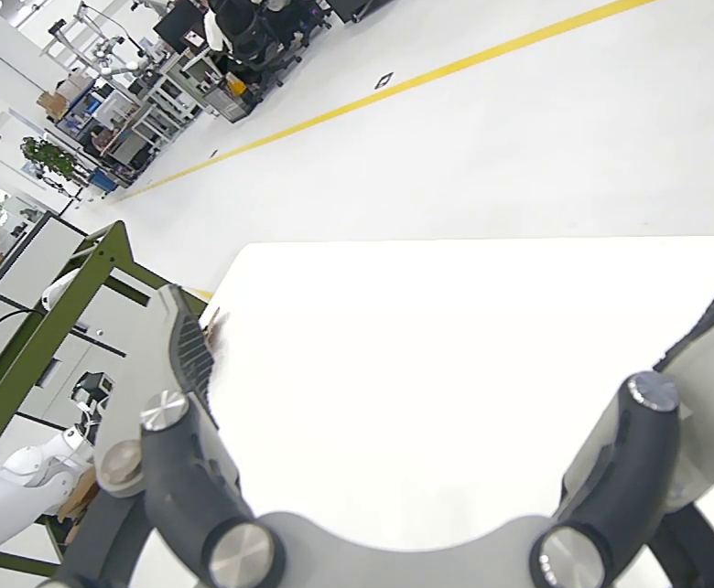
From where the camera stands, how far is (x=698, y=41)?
0.99 meters

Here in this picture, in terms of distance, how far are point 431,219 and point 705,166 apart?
75.3cm

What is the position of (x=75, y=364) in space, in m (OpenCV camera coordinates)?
(-0.978, 0.239, 1.692)

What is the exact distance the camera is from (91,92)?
12.344ft

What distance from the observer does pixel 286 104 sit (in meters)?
2.71

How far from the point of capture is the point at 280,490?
0.49m

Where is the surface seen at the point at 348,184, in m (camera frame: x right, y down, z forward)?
(-0.030, -0.450, 1.753)

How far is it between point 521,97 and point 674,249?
1265mm

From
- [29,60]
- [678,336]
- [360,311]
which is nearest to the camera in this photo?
[678,336]

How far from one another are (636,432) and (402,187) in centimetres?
151.2

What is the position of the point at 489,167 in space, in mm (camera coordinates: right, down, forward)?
(410, -399, 1288)

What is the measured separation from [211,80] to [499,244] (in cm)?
301.5

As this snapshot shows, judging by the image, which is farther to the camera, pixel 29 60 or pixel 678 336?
pixel 29 60

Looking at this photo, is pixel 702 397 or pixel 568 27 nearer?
pixel 702 397

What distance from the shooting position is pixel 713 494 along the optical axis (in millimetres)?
216

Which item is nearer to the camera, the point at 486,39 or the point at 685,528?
the point at 685,528

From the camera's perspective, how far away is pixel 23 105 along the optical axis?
3888 mm

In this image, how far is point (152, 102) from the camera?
145.29 inches

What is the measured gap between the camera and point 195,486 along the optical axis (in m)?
0.07

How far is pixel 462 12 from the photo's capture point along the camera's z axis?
1859 millimetres

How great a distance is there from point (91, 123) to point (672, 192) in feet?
14.22

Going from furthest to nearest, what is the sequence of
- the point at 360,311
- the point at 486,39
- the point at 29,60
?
the point at 29,60 → the point at 486,39 → the point at 360,311

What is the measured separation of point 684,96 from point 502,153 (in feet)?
1.72
